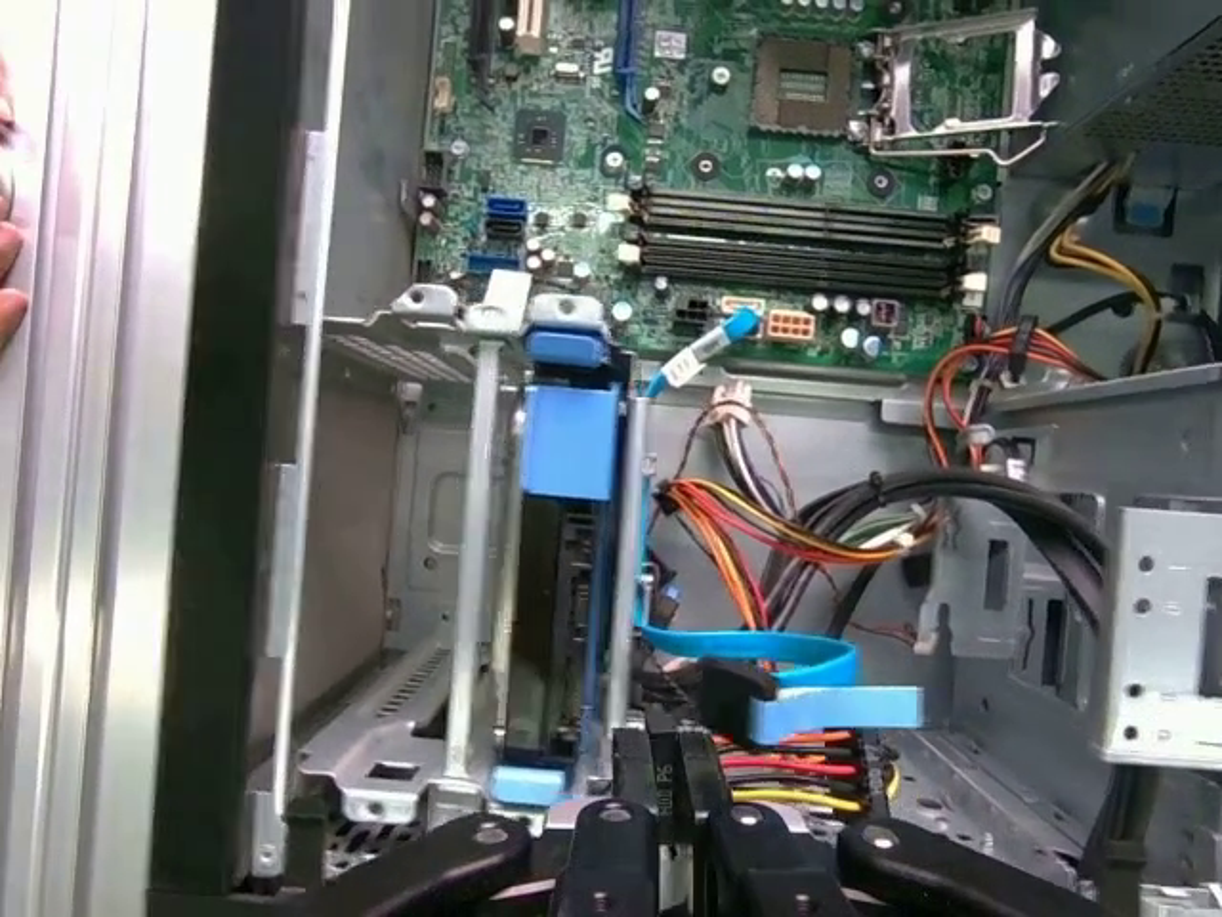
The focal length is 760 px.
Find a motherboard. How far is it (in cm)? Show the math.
Position in the image: (663, 157)
Opposite edges: (424, 167), (996, 187)
Size in the image = √((996 − 424)² + (187 − 167)²) = 572 px
True size ≈ 24.0 cm
Distance = focal length × true size / size in the image = 760 × 24.0 / 572 = 31.9 cm
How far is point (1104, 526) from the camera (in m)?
0.231
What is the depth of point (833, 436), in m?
0.329
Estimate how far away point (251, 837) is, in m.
0.171
